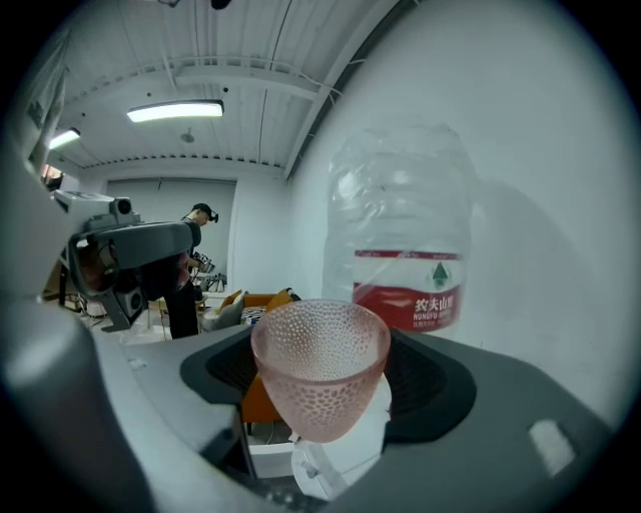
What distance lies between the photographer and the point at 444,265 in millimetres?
168

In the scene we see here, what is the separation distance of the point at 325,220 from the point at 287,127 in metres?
1.621

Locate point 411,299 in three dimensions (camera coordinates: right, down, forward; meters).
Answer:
(0.107, 0.055, 0.166)

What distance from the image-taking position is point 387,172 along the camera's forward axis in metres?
0.195

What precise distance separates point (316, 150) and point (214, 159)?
2.199 metres

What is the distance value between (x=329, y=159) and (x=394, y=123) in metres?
0.802

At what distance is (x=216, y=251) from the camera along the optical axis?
252.8 cm

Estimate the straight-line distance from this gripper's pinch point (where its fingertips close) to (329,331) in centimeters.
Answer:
1.4

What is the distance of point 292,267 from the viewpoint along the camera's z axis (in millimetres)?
2192

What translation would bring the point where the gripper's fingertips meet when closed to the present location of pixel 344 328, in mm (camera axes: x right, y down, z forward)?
(21, -2, -9)

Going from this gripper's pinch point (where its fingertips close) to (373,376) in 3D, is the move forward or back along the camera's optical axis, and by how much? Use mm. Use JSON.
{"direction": "back", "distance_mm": 41}

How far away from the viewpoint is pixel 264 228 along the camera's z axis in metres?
2.676

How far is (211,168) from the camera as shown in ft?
7.567

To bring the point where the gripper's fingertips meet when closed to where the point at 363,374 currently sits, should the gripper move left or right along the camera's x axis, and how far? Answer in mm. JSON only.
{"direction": "right", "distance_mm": 27}

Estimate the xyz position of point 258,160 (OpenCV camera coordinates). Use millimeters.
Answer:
(-1225, -1778, 2507)

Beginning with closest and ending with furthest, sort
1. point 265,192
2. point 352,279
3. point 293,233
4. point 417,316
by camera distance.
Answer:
point 417,316, point 352,279, point 293,233, point 265,192

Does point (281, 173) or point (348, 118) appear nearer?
point (348, 118)

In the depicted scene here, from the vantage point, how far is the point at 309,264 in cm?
153.6

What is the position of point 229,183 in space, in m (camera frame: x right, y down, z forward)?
(-1.881, -1.414, 2.624)

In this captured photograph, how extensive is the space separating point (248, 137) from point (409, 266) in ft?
9.055

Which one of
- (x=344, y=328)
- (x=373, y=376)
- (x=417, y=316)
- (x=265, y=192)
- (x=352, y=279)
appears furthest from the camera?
(x=265, y=192)

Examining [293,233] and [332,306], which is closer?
[332,306]

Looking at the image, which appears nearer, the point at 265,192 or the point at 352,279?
the point at 352,279

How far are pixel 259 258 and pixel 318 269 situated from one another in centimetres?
171.1

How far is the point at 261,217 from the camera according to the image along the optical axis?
266.6 centimetres

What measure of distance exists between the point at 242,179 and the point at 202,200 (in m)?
0.909

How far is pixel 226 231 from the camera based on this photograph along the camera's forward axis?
8.547ft
